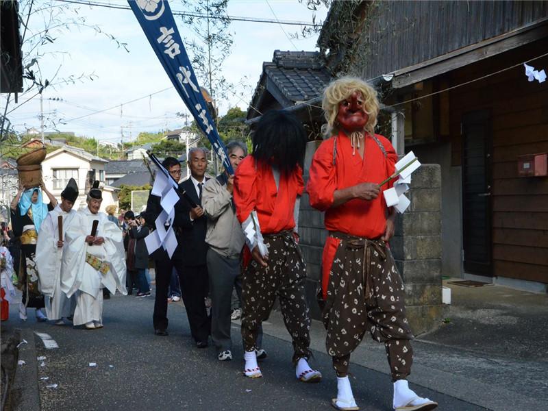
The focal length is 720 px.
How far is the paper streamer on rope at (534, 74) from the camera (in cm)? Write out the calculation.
Opposite edges: (524, 70), (546, 78)
Physical span ≈ 25.4 cm
Apparent span = √((546 - 524)² + (78 - 70)²) = 23 px
Distance from the camera = focal length × physical span / apparent span = 720 × 25.4 / 23 = 795.1 cm
